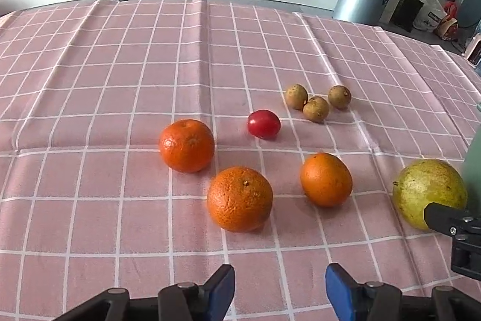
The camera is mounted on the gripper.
**Which is more compact in actual size, the rough orange at (239, 194) or the red tomato at (262, 122)?
Options: the rough orange | the red tomato**
the red tomato

**hey, in this photo is the rough orange at (239, 194) on the left or right side of the small brown fruit at (317, 109)?
Options: left | right**
left

**Using the small brown fruit at (317, 109) as the anchor, which vertical direction in the image is the rough orange at (239, 194)? Answer up or down.
Options: down | up**
down

**Taking the rough orange at (239, 194) as the reference, is the small brown fruit at (317, 109) closer or farther from the camera's point of view?
Options: farther | closer**
farther

**Could you work out how the small brown fruit at (317, 109) must move to reach the red tomato at (262, 122), in terms of the camera's left/right, up/down and forward/back?
Options: 5.3 cm left, 2.2 cm up, 3.2 cm back | 5.3 cm right, 2.2 cm up, 3.2 cm back | 5.3 cm left, 2.2 cm down, 3.2 cm back | 5.3 cm right, 2.2 cm down, 3.2 cm back**
5.3 cm left, 2.2 cm down, 3.2 cm back

